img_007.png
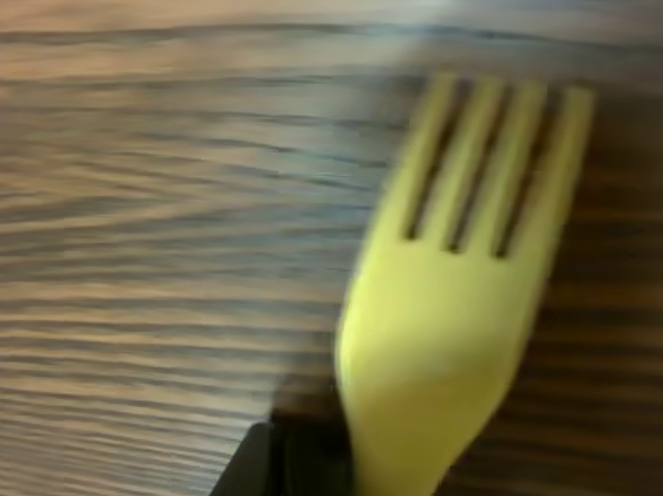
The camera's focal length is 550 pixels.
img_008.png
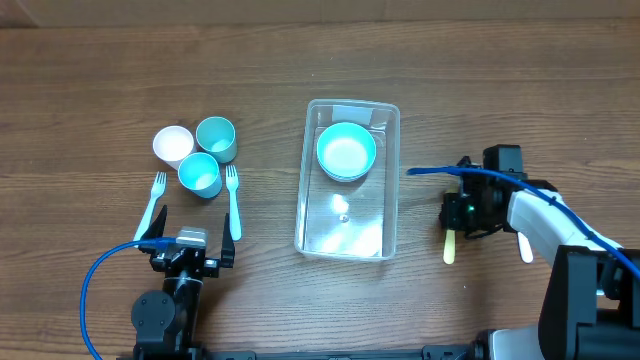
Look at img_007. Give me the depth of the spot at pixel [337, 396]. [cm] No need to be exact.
9
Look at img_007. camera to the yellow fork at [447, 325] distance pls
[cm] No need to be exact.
8
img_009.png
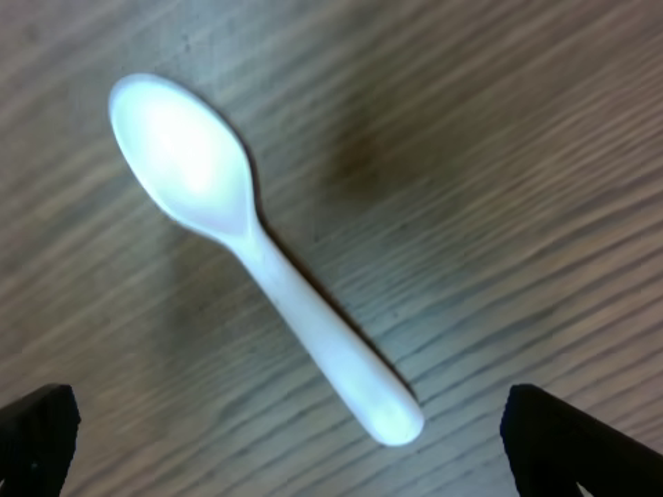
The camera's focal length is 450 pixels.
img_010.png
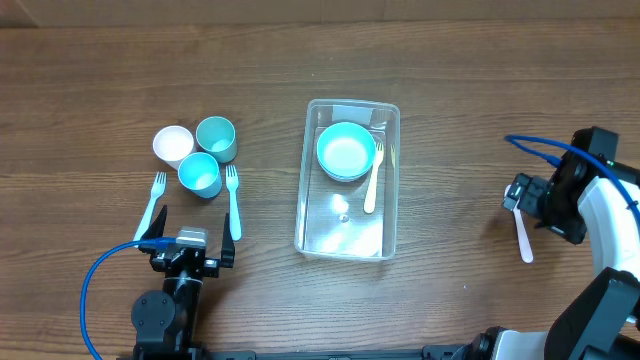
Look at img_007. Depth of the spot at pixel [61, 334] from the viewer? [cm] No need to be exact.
10
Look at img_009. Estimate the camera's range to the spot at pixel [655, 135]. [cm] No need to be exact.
15
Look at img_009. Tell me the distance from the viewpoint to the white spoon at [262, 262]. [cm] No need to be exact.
15
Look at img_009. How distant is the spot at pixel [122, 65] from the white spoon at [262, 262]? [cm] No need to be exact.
8
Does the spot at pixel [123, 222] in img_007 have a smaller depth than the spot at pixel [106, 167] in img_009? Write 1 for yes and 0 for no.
1
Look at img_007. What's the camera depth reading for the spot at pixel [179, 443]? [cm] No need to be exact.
10
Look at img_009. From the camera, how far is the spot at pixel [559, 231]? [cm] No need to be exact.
16
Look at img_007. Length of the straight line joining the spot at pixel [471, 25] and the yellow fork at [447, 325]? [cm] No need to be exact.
4
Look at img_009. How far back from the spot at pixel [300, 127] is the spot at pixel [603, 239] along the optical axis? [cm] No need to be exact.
2
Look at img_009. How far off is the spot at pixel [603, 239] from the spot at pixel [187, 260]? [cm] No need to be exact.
14
